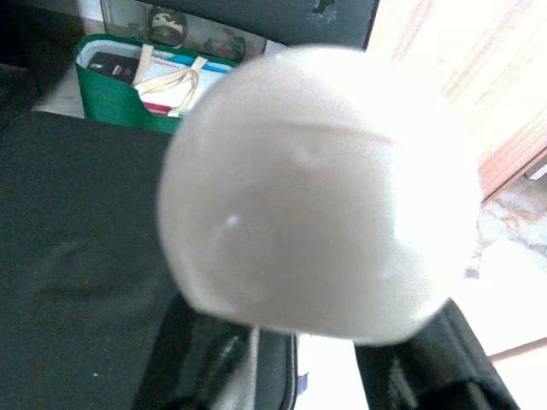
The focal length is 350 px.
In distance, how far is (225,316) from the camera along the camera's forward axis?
0.067 metres

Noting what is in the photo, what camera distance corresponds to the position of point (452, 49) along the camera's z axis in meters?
0.660

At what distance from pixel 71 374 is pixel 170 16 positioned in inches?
40.12

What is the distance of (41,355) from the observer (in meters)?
0.295

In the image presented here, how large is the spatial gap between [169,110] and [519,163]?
895mm

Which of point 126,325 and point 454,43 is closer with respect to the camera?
point 126,325

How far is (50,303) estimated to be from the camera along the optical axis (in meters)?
0.322

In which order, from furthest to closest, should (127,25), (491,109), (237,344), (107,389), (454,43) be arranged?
(127,25) → (491,109) → (454,43) → (107,389) → (237,344)

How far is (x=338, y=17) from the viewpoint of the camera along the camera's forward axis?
0.331m

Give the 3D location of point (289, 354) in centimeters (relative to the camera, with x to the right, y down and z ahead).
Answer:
(1.2, 14.7, 34.7)

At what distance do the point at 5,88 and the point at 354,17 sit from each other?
0.928 metres

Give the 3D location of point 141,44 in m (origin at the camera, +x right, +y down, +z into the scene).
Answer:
(-0.339, -0.407, 0.862)

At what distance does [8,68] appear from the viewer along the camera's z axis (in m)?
0.883

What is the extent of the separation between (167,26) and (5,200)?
81.8cm

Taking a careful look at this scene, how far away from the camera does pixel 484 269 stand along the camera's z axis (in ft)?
3.379

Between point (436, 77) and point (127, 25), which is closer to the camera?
point (436, 77)

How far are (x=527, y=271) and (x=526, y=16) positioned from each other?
0.778 metres

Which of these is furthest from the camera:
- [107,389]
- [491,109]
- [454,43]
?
[491,109]

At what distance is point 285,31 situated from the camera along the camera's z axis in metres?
0.336

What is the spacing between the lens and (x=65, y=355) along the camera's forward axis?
299mm

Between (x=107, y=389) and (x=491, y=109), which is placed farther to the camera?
(x=491, y=109)

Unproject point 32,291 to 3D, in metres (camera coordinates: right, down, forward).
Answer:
(-0.229, 0.079, 0.325)

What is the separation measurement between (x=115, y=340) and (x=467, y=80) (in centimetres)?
77.4
